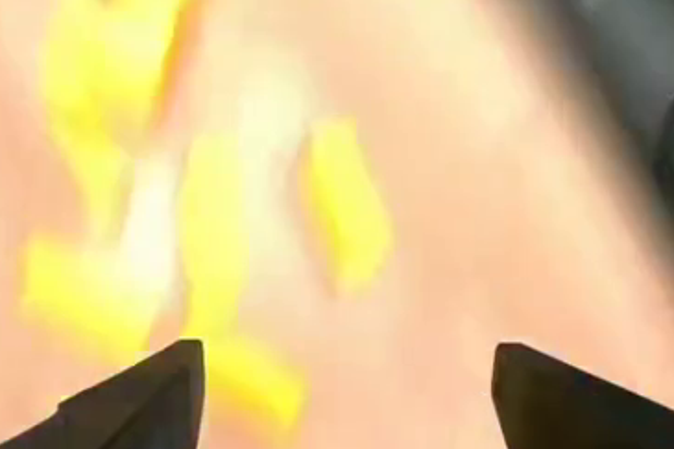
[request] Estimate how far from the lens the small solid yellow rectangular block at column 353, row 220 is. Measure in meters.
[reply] 0.355
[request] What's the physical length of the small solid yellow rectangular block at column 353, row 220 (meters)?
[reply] 0.098
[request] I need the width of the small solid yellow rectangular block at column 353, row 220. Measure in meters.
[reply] 0.042
